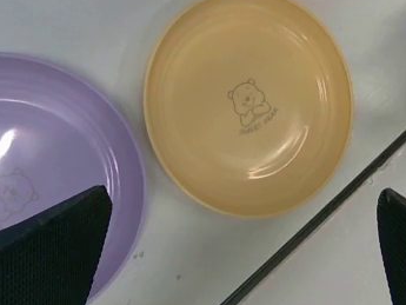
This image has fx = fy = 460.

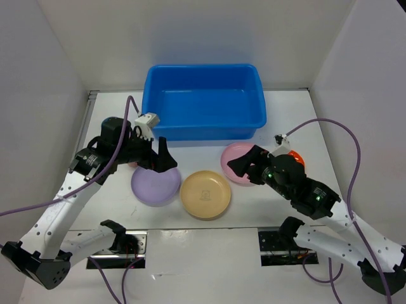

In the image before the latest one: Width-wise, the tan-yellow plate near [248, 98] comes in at 20 cm.
